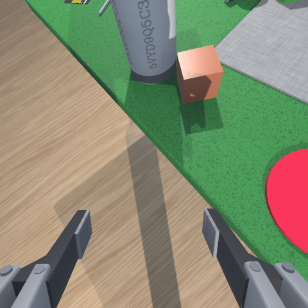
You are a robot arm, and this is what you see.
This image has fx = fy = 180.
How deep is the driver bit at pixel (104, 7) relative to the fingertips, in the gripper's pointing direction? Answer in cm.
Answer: Measured along the approach axis, the fingertips are short of the driver bit at pixel (104, 7) by 26.9 cm.
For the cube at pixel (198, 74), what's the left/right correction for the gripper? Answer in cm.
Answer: The left/right displacement of the cube at pixel (198, 74) relative to the tool tip is 5.4 cm to the right.
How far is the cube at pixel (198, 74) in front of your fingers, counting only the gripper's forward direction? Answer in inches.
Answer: Only counting the approach direction, the cube at pixel (198, 74) is forward of the fingertip plane by 3.6 in.
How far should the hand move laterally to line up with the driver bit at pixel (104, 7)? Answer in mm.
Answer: The TCP must translate sideways to align with the driver bit at pixel (104, 7), by 74 mm to the left.
